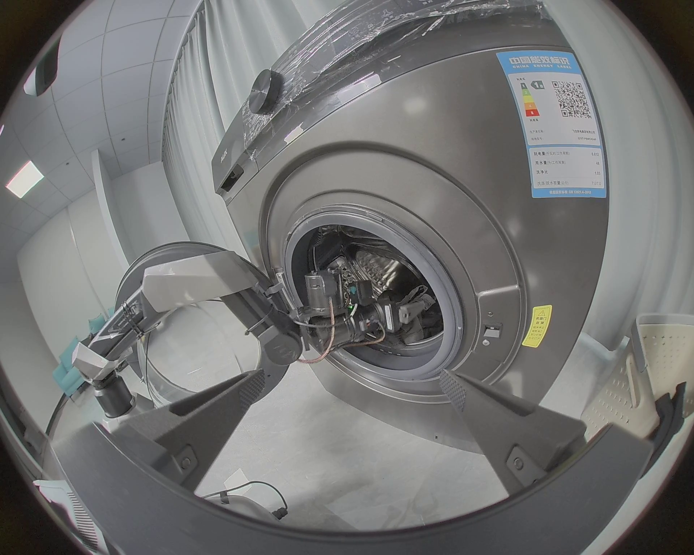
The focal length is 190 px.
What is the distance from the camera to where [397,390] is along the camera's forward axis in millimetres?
346

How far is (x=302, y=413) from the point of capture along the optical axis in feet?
1.982

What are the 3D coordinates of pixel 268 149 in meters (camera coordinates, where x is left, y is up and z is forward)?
(0.107, 0.174, 0.214)

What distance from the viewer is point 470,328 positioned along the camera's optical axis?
18.8cm

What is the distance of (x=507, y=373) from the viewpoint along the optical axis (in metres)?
0.173

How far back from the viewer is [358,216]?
7.93 inches

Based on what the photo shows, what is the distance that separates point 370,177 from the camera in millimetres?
172

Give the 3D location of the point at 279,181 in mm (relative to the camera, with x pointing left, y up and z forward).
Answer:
(98, 138, 245)

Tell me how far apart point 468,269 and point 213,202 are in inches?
76.87

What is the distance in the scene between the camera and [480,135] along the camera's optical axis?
0.096 meters

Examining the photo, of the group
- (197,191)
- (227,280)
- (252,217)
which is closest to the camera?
(227,280)

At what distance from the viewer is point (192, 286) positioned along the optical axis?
0.639ft

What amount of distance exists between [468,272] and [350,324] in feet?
0.635

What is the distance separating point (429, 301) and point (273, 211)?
0.368 metres

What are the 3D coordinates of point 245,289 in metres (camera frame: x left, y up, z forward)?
(0.147, -0.019, 0.253)

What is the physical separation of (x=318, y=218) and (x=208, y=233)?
245.2 cm

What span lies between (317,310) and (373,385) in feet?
0.809

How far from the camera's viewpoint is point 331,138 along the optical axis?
0.163m

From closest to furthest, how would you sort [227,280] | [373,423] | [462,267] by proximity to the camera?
[462,267] → [227,280] → [373,423]

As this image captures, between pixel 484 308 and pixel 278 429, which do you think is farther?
pixel 278 429

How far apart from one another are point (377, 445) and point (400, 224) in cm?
60.9

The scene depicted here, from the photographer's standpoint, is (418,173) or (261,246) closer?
(418,173)

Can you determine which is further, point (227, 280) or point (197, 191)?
point (197, 191)
